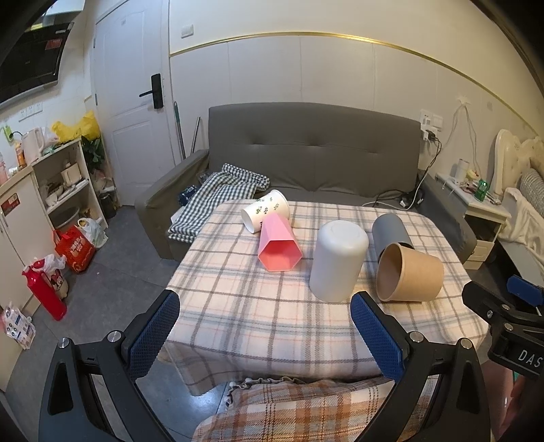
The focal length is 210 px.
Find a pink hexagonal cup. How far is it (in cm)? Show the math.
Location: (280, 254)
Opposite edges: (258, 251), (294, 236)
Apparent size = √((294 - 258)² + (251 - 236)²) = 39 px
Actual size ≈ 5.9 cm
Distance = focal length · actual size / apparent size = 210 · 5.9 / 39 = 31.8 cm
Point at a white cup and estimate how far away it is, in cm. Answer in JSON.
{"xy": [272, 203], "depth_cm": 40.5}
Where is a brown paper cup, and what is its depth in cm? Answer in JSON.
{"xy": [408, 275], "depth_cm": 22.1}
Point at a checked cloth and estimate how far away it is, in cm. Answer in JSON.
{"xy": [218, 190], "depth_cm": 93.4}
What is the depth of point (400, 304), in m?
0.261
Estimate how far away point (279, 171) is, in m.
1.054
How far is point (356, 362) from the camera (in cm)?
20.0
